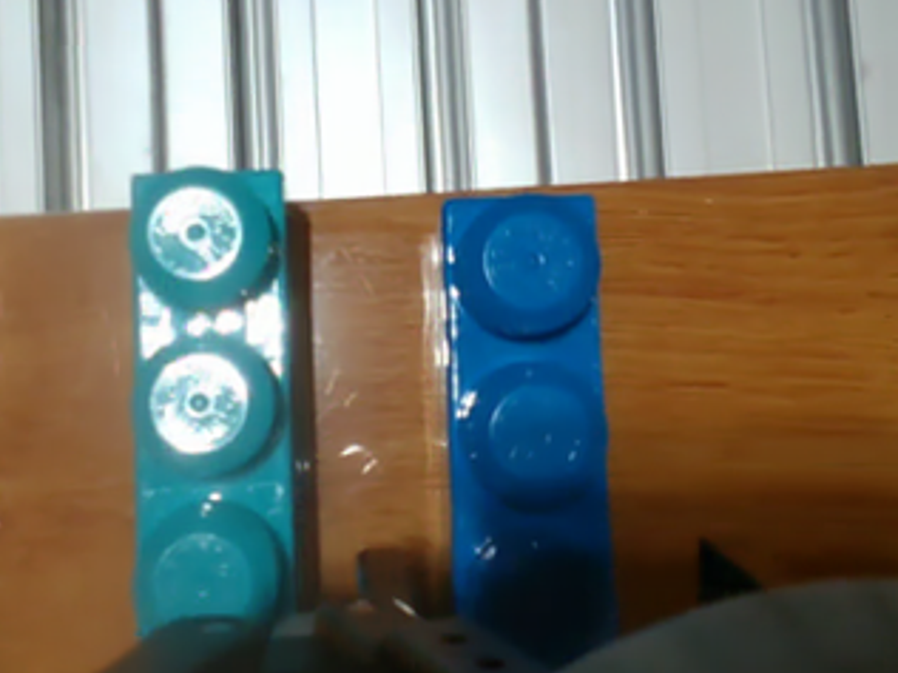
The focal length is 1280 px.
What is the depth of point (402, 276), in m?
0.29
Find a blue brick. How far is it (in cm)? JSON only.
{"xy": [524, 256], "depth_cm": 24.2}
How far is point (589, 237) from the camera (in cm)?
24.5
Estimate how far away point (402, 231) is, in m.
0.29
